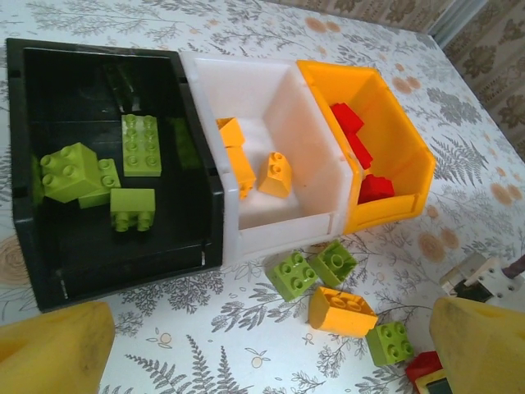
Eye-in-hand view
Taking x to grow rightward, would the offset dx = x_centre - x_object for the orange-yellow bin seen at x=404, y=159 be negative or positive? negative
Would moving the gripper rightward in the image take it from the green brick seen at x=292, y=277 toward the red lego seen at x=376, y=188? yes
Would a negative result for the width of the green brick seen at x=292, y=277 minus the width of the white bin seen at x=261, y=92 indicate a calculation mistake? no
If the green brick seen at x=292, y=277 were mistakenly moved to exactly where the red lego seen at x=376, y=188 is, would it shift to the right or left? right
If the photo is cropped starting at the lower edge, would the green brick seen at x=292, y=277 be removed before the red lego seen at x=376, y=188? yes
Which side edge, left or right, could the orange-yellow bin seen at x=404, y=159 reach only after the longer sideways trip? left
